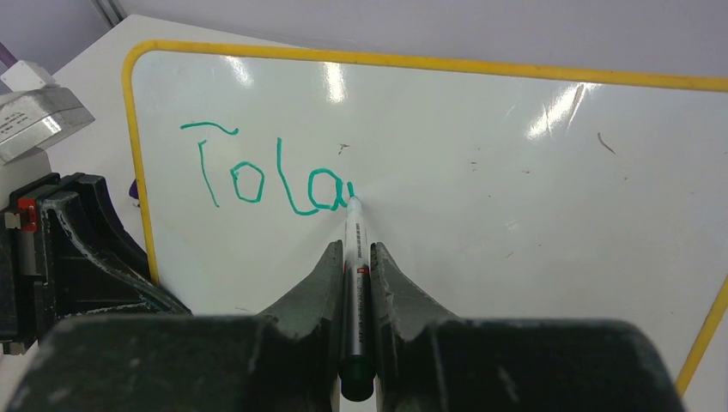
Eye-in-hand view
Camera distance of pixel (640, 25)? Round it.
I'd say 0.44 meters.
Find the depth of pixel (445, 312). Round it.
It's 0.08 meters away.
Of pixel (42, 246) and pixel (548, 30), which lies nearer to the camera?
Pixel (42, 246) sits closer.
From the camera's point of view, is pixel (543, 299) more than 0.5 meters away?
nope
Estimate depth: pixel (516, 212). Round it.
It's 0.21 meters away.
